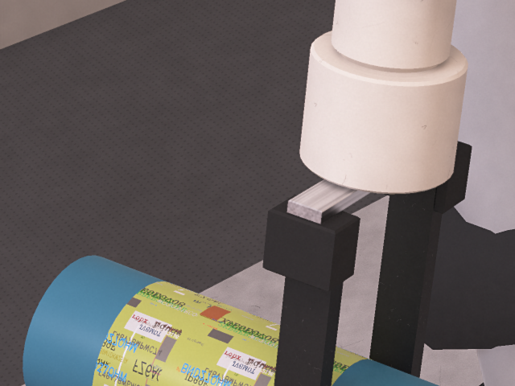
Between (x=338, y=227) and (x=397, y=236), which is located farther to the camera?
(x=397, y=236)

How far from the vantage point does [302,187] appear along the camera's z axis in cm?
340.6

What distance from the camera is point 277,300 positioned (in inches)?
61.97

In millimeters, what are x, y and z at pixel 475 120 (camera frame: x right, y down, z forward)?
(122, -41, 1191)

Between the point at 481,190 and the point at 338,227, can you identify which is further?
the point at 481,190

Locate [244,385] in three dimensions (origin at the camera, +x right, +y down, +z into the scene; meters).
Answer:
(-0.006, 0.084, 0.930)

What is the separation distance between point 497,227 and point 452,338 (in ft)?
0.26

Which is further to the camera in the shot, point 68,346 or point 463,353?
point 463,353

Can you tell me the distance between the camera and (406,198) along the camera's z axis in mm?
933

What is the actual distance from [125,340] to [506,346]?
0.36 m

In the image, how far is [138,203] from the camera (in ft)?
11.45

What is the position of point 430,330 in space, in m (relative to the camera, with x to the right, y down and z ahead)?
(0.102, 0.081, 1.250)

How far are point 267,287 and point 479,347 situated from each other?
0.35 meters

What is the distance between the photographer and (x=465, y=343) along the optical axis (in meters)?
1.26

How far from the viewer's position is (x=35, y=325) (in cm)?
98.0

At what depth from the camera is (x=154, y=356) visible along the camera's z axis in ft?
3.12

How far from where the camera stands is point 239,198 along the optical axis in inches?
134.88

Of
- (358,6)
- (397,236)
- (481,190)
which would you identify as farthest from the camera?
(481,190)

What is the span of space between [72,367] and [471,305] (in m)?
0.33

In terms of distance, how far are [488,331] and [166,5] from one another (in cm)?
287.5

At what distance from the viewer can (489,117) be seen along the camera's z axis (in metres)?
1.19

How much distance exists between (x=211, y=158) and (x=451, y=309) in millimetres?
2328

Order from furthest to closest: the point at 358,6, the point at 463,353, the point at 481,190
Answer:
the point at 463,353
the point at 481,190
the point at 358,6
